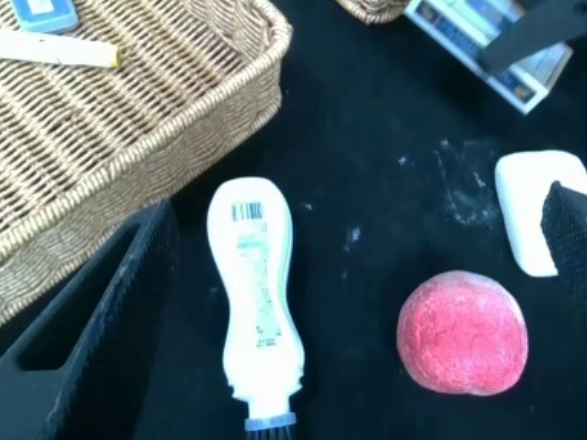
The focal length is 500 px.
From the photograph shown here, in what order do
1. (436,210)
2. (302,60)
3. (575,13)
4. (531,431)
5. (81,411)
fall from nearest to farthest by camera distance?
(81,411)
(575,13)
(531,431)
(436,210)
(302,60)

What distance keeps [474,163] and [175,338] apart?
234mm

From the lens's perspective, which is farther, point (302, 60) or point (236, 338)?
point (302, 60)

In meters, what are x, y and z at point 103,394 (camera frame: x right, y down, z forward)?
(-0.031, 0.029, 0.083)

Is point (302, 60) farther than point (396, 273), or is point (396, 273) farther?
point (302, 60)

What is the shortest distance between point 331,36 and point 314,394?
262 millimetres

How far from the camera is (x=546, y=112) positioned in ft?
1.225

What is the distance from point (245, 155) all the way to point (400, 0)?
0.589 feet

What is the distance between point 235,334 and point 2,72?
23.3cm

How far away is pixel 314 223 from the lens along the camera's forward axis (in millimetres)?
322

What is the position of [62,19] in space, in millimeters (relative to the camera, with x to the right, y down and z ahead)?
(-153, -134, 337)

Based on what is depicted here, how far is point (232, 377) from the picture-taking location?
0.831 ft

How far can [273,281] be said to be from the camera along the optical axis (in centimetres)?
26.9

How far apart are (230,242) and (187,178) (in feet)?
0.217

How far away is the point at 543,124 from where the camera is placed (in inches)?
14.51

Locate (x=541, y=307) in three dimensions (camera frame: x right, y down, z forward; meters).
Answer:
(0.162, 0.057, 0.313)

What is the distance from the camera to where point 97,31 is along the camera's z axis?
13.83 inches

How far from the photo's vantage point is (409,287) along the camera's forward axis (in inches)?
12.24

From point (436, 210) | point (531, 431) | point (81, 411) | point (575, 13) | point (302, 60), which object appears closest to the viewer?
point (81, 411)

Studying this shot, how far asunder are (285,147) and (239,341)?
0.142 m

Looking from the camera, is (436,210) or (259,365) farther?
(436,210)

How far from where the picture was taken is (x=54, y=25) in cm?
33.7

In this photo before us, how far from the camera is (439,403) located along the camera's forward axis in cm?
28.5
